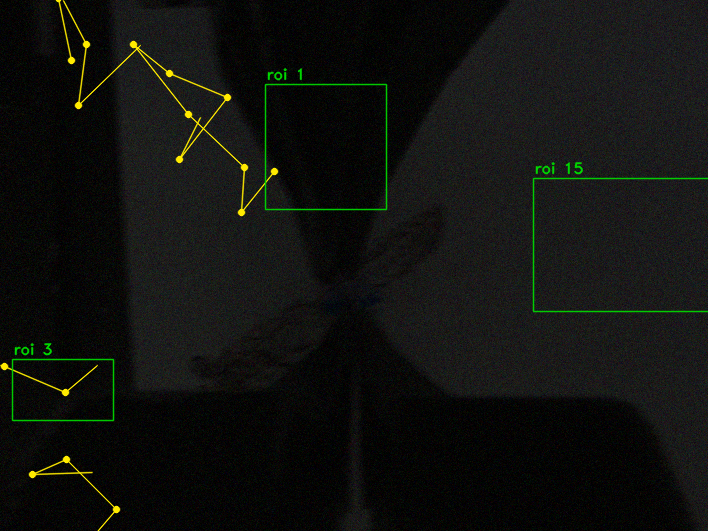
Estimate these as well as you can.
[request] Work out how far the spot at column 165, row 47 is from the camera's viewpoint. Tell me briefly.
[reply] That's 344 millimeters.
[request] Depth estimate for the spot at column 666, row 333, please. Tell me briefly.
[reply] Roughly 419 millimeters.
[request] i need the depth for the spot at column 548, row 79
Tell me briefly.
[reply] Roughly 463 millimeters from the viewpoint.
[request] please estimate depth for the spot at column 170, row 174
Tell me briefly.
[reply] It's about 320 millimeters away.
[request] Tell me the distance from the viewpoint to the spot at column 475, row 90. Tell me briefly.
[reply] I'd say 428 millimeters.
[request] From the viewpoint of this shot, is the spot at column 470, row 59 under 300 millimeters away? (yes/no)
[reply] no
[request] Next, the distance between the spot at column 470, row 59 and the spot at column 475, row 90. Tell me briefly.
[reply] I'd say 36 millimeters.
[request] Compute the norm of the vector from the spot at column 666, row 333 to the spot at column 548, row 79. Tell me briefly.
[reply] Estimated: 289 millimeters.
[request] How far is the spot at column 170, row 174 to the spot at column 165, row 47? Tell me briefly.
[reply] Somewhere around 112 millimeters.
